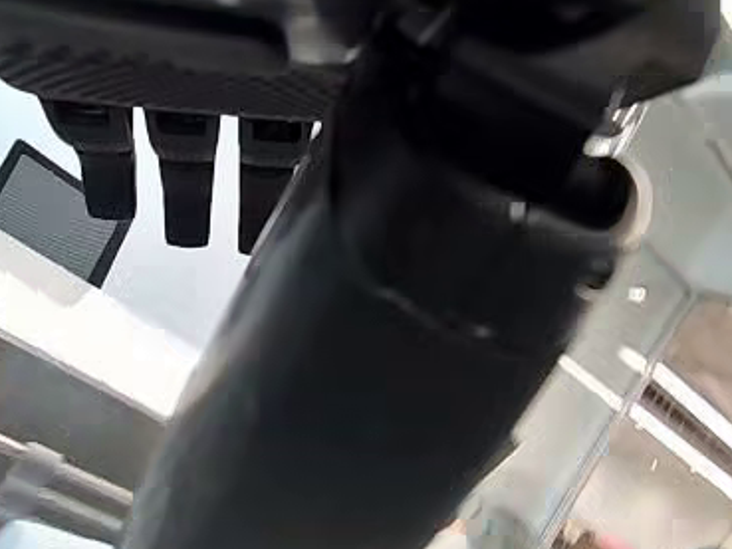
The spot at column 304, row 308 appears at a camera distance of 58 millimeters.
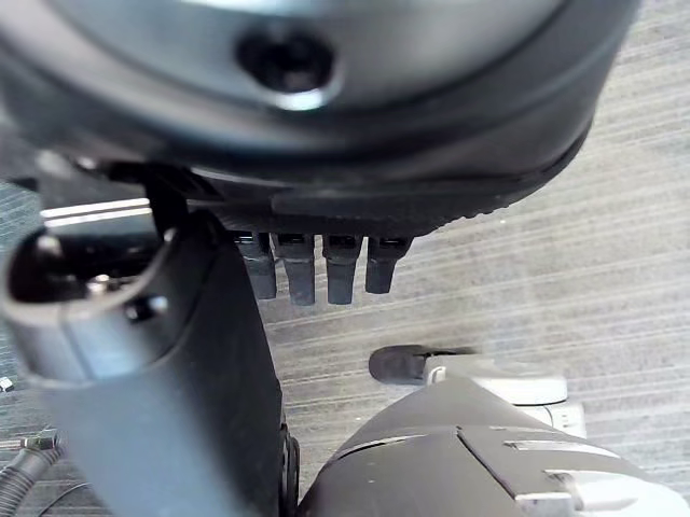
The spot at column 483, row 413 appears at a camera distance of 160 millimeters.
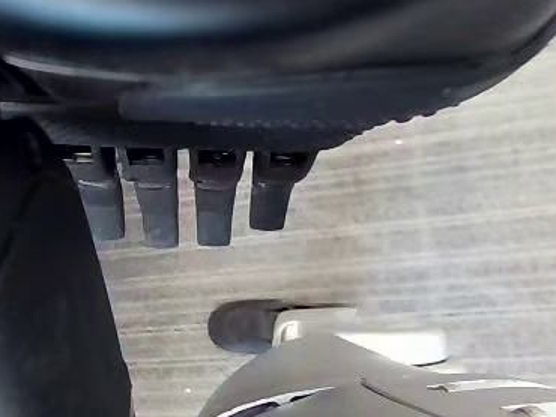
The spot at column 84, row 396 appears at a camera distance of 58 millimeters.
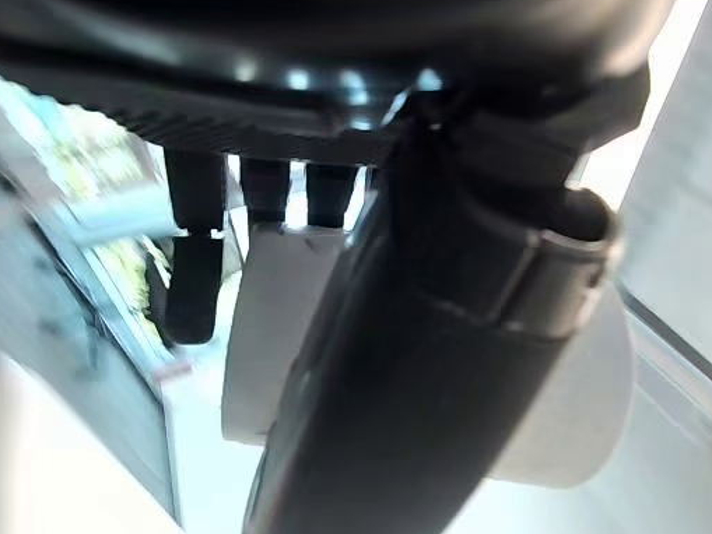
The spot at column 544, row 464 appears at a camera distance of 112 millimeters.
